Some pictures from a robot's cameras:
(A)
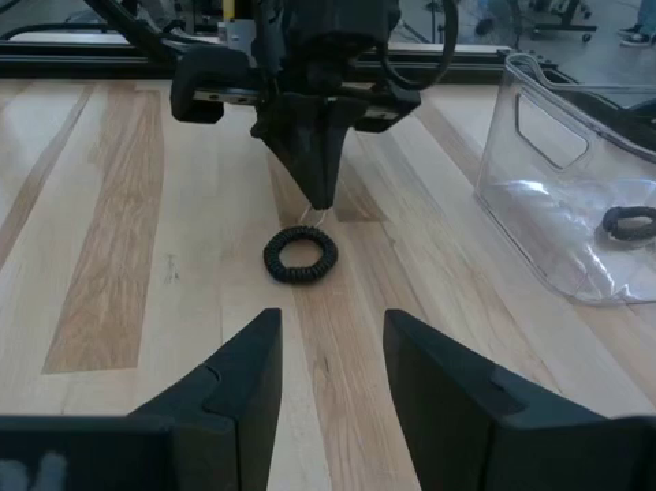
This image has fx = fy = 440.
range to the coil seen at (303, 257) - 12 inches.
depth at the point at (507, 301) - 11 inches.
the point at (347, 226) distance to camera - 13 inches.
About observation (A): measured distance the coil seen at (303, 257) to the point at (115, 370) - 5 inches.
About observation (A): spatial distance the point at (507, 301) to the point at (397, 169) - 6 inches.
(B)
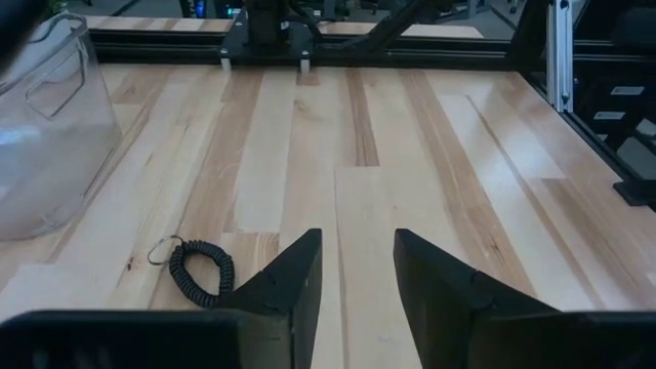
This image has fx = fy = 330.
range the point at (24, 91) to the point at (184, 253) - 6 inches.
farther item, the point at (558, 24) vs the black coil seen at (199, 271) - The point at (558, 24).
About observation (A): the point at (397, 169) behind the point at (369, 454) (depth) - 8 inches.
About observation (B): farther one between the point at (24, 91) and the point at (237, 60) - The point at (237, 60).
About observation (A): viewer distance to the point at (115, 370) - 8 inches.
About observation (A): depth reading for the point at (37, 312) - 9 inches.
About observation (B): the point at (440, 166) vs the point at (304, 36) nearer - The point at (440, 166).
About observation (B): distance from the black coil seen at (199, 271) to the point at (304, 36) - 15 inches.
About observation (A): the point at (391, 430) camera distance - 8 inches.
